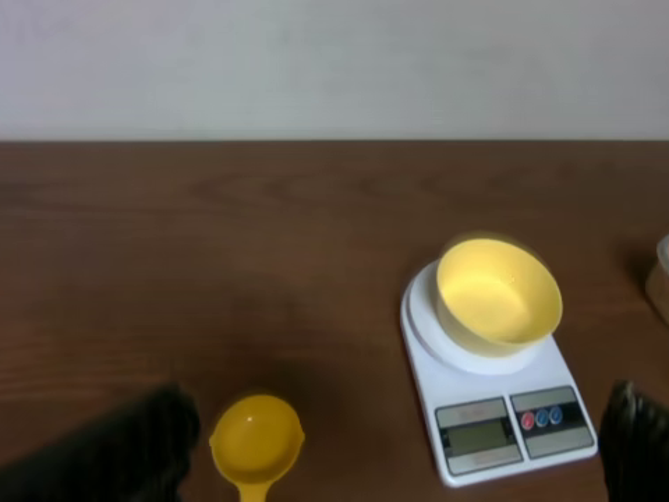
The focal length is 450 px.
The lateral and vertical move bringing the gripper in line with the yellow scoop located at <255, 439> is 0.12 m to the left and 0.22 m down.
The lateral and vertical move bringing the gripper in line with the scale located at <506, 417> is 0.09 m to the right and 0.23 m down.
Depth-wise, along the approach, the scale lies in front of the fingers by 0.22 m.
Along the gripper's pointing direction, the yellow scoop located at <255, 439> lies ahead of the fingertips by 0.18 m.
